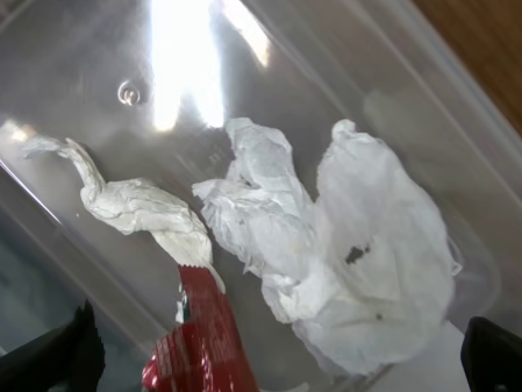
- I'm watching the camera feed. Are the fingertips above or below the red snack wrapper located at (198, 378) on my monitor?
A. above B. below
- A
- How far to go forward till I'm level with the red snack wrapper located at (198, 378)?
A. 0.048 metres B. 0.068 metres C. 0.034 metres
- C
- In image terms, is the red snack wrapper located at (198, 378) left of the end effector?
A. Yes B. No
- A
